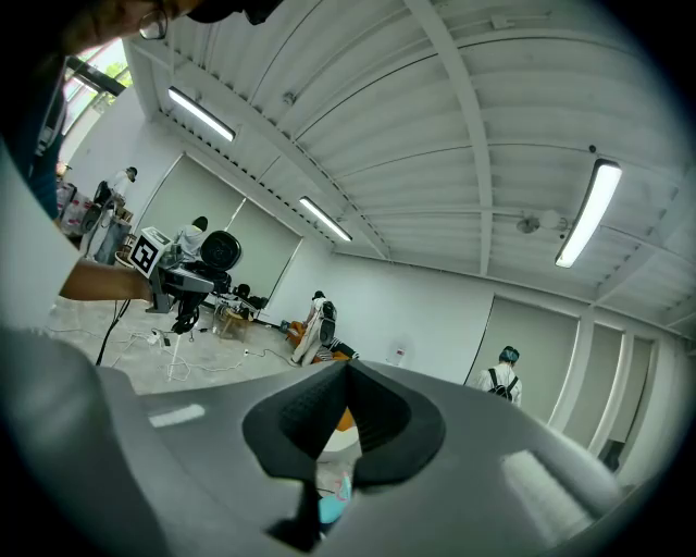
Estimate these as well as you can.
point (494, 304) distance to camera: 2.2 m
depth of point (268, 350): 2.8 m
dist point (268, 350) to point (460, 305): 3.6 m
farther target (point (351, 211), point (447, 163)): point (351, 211)
